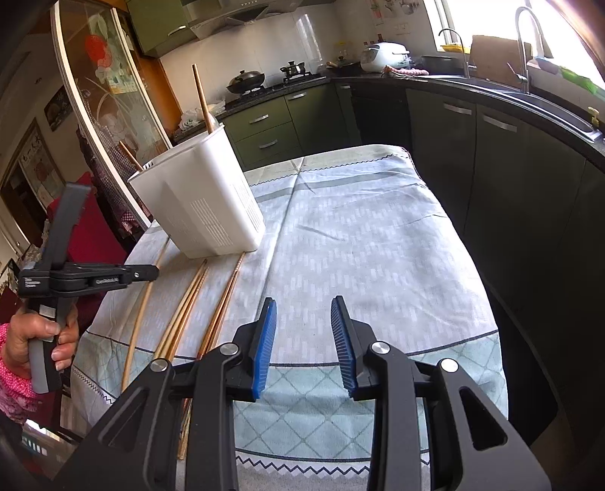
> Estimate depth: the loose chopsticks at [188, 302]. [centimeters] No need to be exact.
roughly 27 cm
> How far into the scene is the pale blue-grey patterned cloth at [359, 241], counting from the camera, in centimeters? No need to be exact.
roughly 26 cm
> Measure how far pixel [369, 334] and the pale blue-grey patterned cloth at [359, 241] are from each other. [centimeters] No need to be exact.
roughly 18 cm
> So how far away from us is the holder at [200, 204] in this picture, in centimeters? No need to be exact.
roughly 25 cm
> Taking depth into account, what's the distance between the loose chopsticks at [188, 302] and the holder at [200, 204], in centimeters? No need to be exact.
roughly 12 cm
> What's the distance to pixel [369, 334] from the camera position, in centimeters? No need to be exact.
roughly 9 cm
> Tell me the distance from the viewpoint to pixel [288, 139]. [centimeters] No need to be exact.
roughly 167 cm
